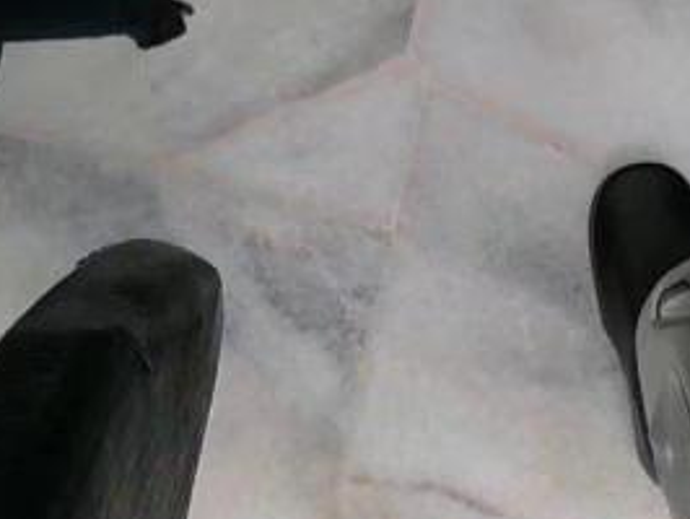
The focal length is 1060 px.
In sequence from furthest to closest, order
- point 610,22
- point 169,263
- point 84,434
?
point 610,22
point 169,263
point 84,434

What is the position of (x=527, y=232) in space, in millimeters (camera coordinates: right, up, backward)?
(110, 17, -616)

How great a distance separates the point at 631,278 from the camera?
564 millimetres

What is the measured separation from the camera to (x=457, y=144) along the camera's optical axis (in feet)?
2.029

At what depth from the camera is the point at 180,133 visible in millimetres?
656

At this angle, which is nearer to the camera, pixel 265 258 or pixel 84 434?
pixel 84 434

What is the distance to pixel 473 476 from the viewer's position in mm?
643

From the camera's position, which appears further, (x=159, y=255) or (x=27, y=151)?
(x=27, y=151)

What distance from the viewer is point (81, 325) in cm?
7.7

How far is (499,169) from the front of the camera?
0.615m

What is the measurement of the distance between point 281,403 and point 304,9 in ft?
0.800

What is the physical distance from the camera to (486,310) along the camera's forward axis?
2.059ft

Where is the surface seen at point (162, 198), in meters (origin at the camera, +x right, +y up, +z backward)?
(-0.112, 0.039, -0.664)

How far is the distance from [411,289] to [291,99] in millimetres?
136

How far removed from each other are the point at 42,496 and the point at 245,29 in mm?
595

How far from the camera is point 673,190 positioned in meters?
0.578

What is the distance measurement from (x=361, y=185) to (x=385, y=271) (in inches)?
2.13

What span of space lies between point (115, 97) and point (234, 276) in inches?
5.26

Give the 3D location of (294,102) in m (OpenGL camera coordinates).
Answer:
(-0.030, 0.096, -0.637)

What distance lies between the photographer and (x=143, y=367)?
0.076 m

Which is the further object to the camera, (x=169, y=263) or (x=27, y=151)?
(x=27, y=151)

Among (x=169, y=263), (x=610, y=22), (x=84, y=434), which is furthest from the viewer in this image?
(x=610, y=22)
